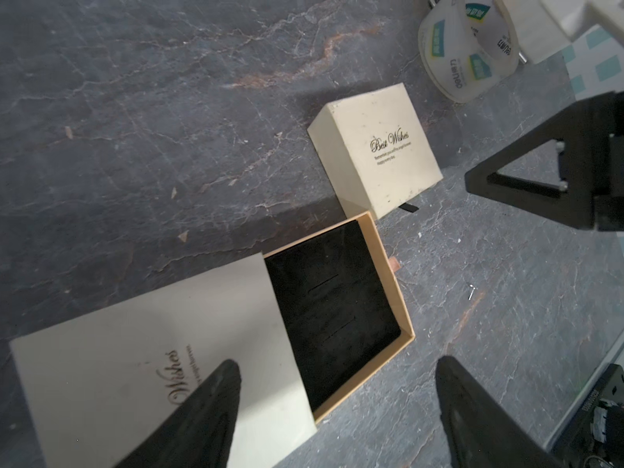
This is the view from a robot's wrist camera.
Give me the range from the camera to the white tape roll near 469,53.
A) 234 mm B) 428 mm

A

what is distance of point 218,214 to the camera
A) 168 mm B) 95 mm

A

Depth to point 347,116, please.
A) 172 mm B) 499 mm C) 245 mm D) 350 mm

A

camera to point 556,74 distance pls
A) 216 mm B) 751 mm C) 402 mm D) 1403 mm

C

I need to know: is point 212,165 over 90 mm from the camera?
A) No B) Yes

B

